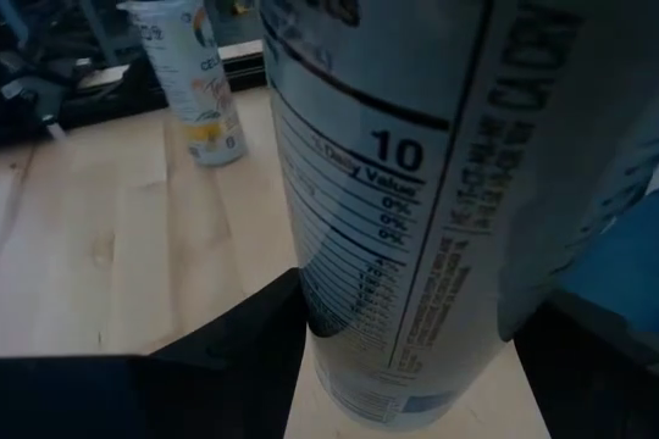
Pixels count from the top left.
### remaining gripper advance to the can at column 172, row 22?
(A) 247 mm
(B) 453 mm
(A) 247 mm

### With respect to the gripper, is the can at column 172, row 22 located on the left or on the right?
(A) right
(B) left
(B) left

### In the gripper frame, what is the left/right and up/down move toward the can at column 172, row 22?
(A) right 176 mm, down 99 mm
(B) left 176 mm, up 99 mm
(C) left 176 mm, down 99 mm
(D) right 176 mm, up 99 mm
(B) left 176 mm, up 99 mm

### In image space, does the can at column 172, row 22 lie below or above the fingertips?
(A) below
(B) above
(B) above

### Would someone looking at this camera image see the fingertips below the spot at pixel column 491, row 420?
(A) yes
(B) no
(B) no

